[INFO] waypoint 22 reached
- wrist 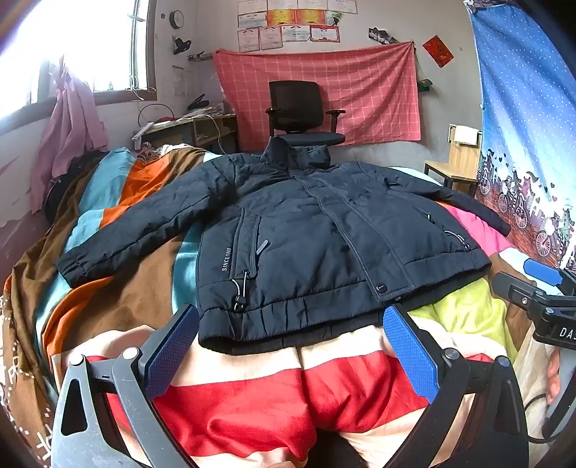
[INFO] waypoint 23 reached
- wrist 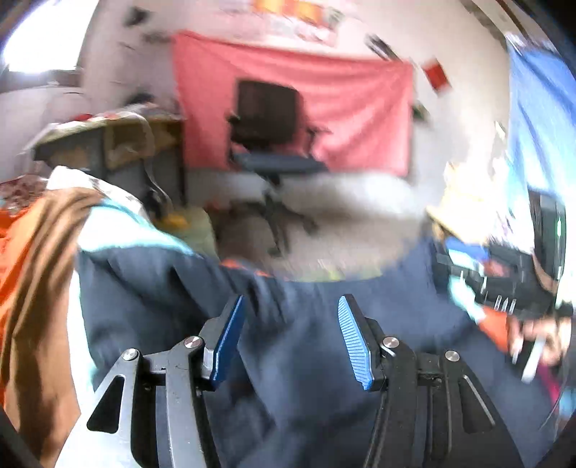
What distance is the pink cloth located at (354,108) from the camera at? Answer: 55.4 inches
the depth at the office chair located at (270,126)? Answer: 48.7 inches
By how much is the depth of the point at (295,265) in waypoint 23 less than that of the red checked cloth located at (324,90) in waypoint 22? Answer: 19.0 inches
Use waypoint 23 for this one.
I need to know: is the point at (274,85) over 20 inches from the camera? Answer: Yes
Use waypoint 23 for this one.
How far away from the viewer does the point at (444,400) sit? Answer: 1.7 inches
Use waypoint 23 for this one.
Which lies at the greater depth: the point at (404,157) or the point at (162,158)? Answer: The point at (404,157)
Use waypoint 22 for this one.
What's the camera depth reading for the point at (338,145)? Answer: 76.3 inches
